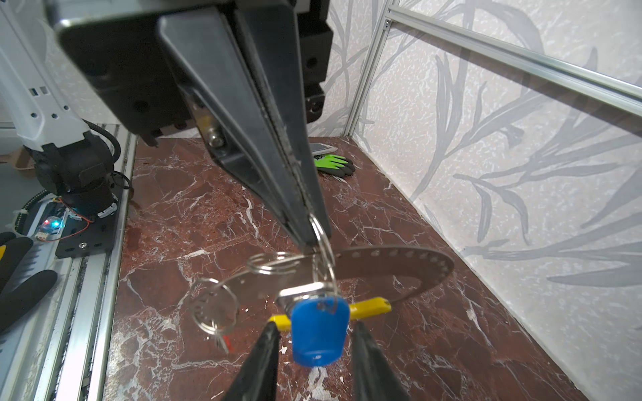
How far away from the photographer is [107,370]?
0.29 meters

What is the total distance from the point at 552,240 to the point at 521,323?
17.5cm

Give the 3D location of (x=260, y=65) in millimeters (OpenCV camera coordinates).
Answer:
(-18, -43, 75)

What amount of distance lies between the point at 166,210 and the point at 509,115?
0.76 meters

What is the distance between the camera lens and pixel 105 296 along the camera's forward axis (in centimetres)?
34.1

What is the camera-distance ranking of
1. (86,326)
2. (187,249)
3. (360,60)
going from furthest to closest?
(360,60) → (187,249) → (86,326)

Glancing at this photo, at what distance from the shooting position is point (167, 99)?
3.87 inches

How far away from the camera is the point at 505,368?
40.5 cm

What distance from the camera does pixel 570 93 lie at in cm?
40.8

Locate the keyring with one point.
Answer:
(399, 263)

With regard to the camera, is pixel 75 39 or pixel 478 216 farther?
pixel 478 216

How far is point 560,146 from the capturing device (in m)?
0.43

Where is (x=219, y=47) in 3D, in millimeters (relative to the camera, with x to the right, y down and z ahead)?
(-29, -46, 71)

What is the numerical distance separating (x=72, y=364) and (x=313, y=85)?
42.4cm

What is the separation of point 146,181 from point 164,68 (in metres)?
0.54

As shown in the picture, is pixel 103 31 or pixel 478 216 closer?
pixel 103 31

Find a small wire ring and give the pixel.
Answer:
[321,233]

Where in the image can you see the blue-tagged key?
(320, 333)

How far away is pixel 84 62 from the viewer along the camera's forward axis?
0.232 feet

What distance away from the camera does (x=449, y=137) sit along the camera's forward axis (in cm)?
60.8
